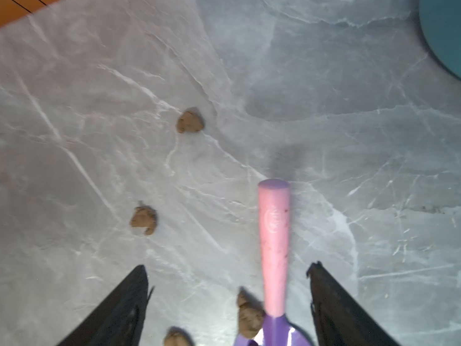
Question: Could a parallel gripper set to 40 mm close around the pink-purple rounded handle?
A) Yes
B) No
Answer: A

Question: How long is the pink-purple rounded handle physically?
A) 108 mm
B) 11 mm
C) 23 mm
D) 50 mm
Answer: A

Question: Need depth of the pink-purple rounded handle from the camera.
A) 112 mm
B) 159 mm
C) 79 mm
Answer: B

